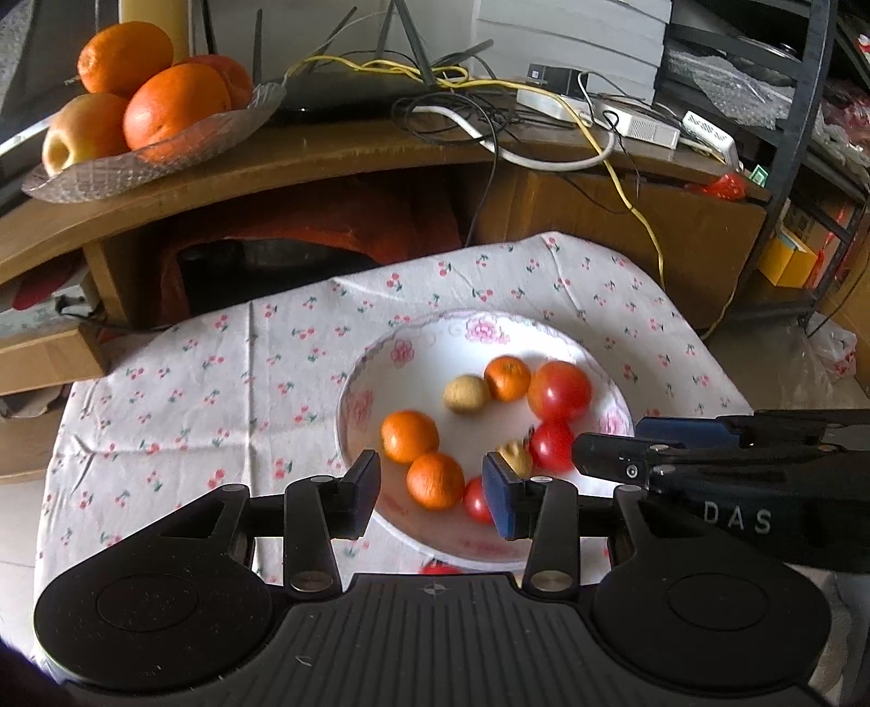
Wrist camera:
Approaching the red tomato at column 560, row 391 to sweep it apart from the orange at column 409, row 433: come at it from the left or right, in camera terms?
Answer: left
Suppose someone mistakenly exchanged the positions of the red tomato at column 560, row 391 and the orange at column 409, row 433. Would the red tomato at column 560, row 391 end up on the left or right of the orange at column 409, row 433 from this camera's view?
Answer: left
